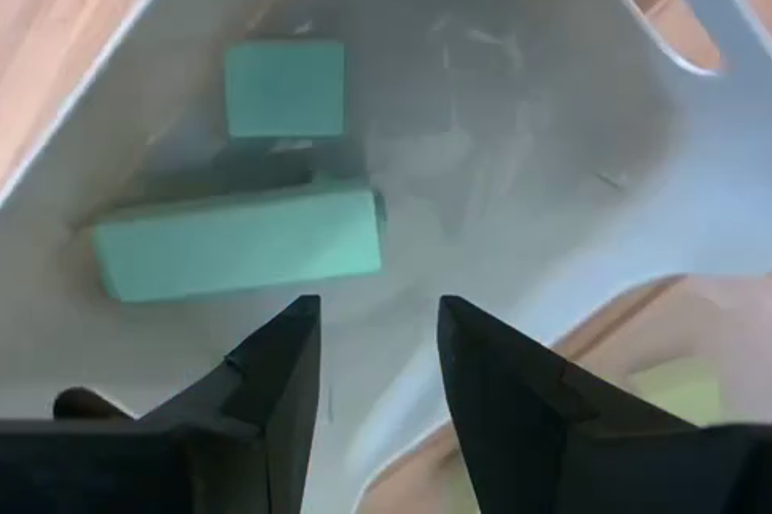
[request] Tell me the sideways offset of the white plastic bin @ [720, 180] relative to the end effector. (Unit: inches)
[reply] 3.5 inches to the right.
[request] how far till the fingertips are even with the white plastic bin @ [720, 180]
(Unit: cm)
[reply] 3.4 centimeters.
